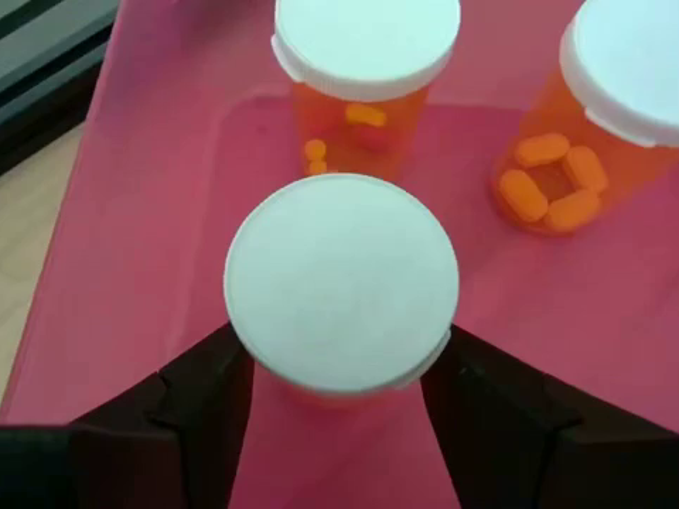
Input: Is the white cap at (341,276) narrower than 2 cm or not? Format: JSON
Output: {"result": false}
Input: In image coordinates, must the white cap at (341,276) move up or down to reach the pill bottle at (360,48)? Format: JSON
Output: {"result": "up"}
